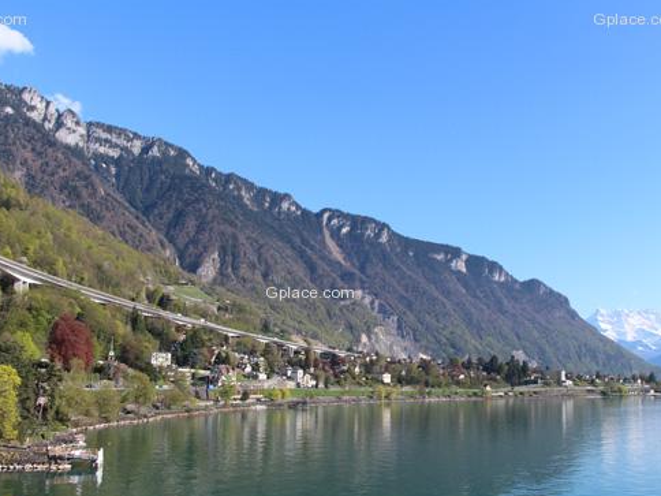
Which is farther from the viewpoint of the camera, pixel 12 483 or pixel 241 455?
pixel 241 455

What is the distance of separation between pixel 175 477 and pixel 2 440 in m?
11.9

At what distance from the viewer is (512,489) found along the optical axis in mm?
40329

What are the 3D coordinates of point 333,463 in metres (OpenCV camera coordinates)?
(0.25, 15.04, 49.44)

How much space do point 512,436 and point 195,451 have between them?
34.1 metres

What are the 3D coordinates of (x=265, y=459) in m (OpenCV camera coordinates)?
(-4.56, 14.98, 50.40)

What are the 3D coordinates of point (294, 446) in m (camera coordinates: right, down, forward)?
(-2.98, 16.47, 59.15)

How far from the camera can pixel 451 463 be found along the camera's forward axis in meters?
50.4

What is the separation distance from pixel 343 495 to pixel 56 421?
3157 cm

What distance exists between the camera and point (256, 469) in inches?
1808

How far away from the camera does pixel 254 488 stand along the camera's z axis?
128ft

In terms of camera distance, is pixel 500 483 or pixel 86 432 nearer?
pixel 500 483

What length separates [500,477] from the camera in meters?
44.6

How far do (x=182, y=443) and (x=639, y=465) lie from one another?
116 feet

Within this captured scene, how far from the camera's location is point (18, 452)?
43.2 m

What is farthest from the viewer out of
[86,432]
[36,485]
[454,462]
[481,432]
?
[481,432]

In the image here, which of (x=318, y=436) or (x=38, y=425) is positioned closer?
(x=38, y=425)

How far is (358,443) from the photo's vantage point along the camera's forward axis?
62876 millimetres

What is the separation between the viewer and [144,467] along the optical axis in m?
44.9

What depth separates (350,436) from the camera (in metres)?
69.1

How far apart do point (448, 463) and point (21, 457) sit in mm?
27895

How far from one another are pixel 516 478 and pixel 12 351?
36335 millimetres

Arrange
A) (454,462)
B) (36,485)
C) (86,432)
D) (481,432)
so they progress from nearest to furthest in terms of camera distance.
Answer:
(36,485), (454,462), (86,432), (481,432)
